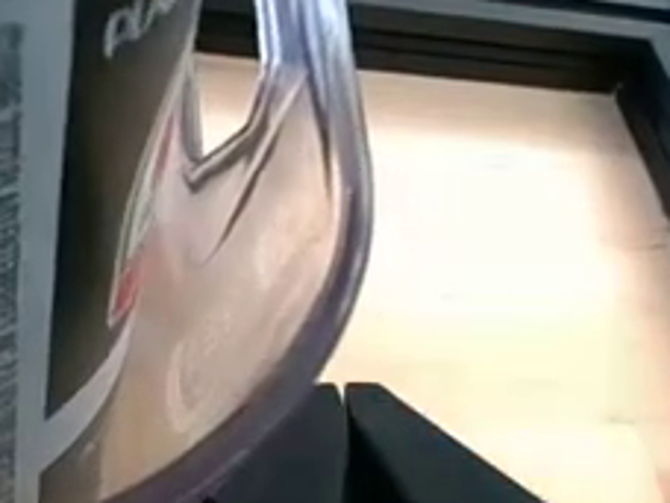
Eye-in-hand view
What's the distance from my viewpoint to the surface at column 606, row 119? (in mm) 252mm.
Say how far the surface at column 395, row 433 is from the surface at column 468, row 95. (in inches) 6.5in.
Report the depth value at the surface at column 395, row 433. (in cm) 9.1cm.
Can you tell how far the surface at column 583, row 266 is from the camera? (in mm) 217mm.
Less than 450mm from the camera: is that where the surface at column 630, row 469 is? Yes.
